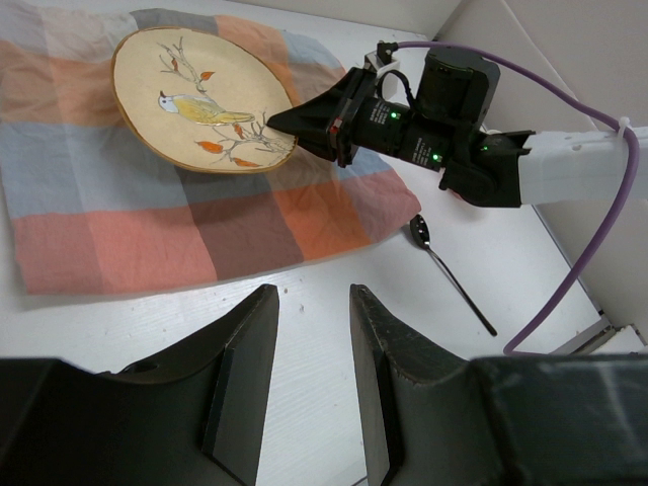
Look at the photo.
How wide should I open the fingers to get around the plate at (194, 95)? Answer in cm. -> 18.9cm wide.
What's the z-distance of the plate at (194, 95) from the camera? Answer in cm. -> Depth: 42.6cm.
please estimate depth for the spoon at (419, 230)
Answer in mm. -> Maybe 567mm.
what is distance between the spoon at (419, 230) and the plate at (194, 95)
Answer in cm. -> About 33.9cm apart.
